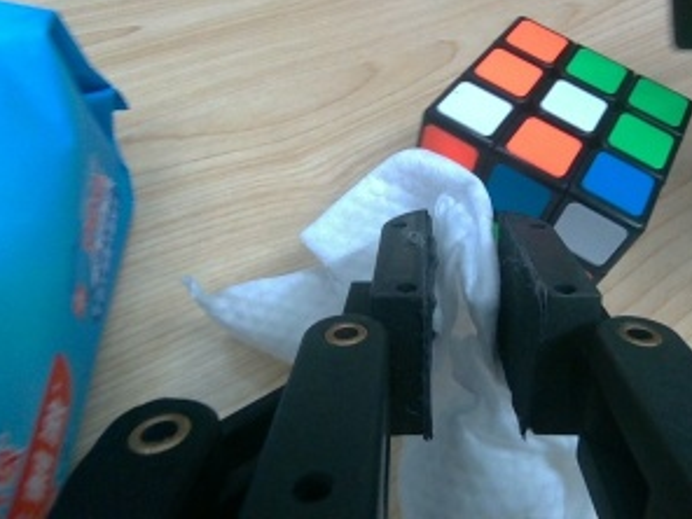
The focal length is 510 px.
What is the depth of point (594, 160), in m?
0.128
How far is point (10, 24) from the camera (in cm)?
9.8
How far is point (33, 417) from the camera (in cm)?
8.9
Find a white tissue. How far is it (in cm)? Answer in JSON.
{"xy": [475, 473], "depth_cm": 8.9}
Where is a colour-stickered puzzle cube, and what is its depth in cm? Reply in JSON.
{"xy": [559, 125], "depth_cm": 13.3}
